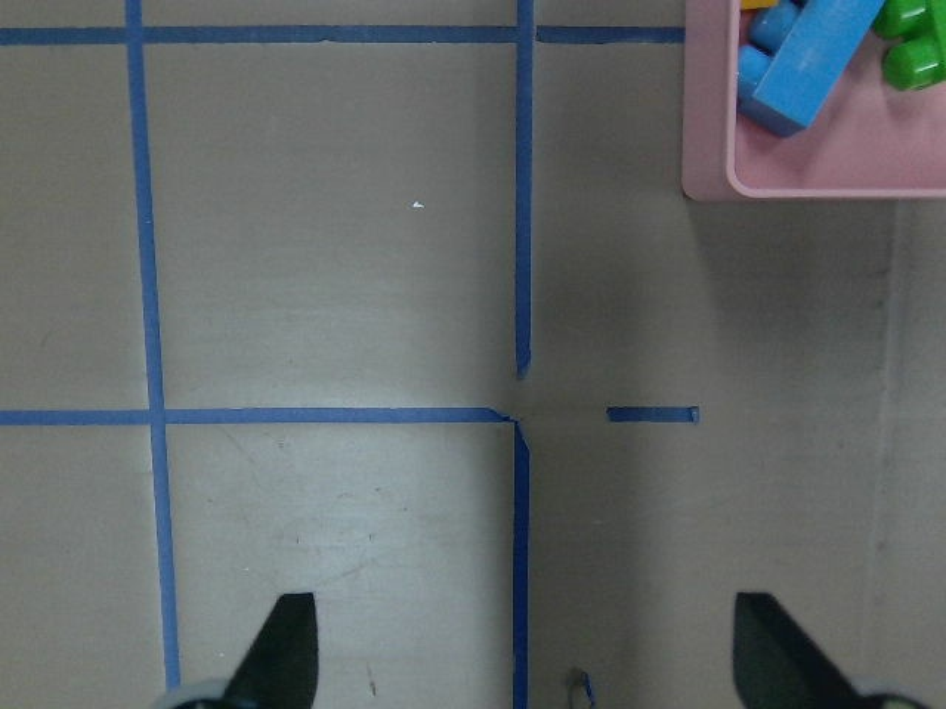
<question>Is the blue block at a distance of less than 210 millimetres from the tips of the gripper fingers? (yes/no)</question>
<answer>No</answer>
